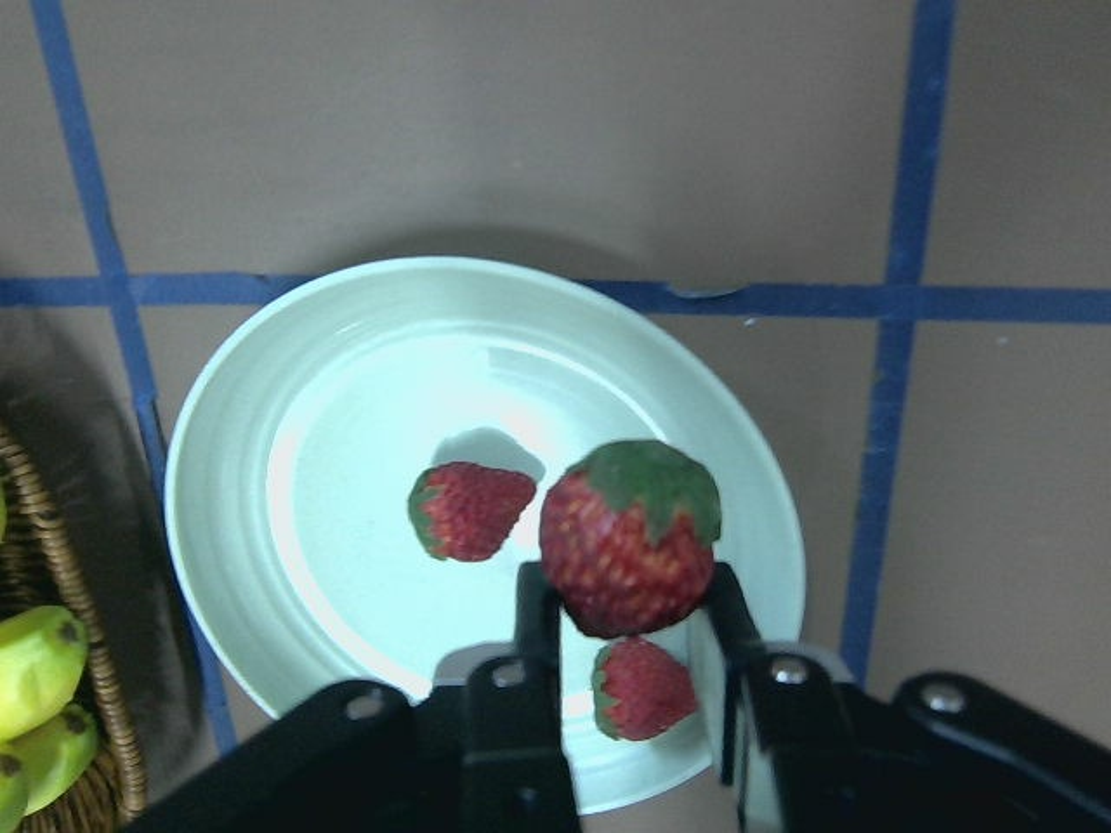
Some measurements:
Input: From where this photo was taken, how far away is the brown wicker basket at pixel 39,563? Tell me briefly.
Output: Roughly 10.1 inches from the viewpoint.
